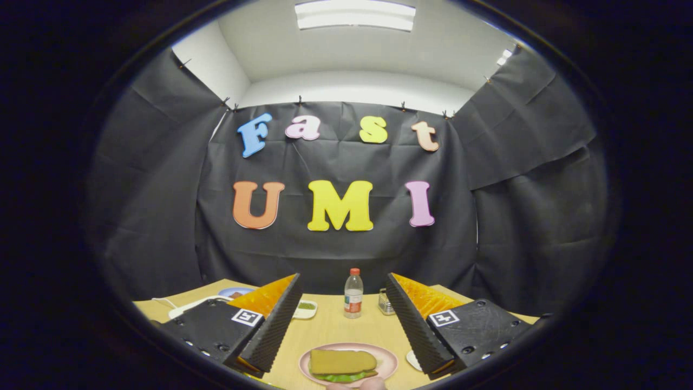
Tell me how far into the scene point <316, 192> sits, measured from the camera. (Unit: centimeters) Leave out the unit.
96.9

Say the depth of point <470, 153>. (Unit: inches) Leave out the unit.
39.9

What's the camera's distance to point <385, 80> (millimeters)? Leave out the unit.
1322

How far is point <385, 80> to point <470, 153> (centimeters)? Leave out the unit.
114.0

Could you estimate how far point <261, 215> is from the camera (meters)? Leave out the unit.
0.878

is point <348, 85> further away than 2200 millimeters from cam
No.

